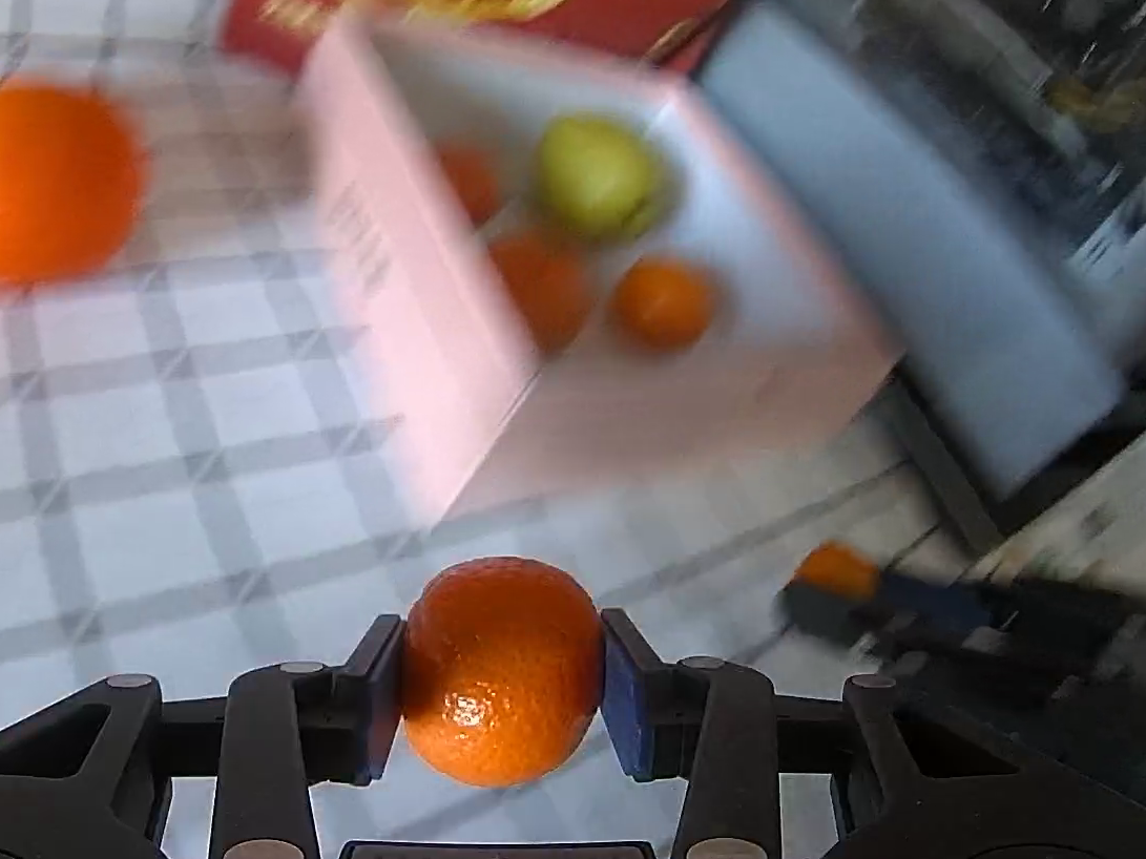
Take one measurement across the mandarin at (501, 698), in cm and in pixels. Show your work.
Actual size ≈ 4.2 cm
Endpoints: (496, 788), (511, 556)
Apparent size = sqrt((511 - 496)^2 + (788 - 556)^2) = 232 px
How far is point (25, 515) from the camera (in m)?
0.182
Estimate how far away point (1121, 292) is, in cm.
36.2
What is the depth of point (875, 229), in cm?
36.7
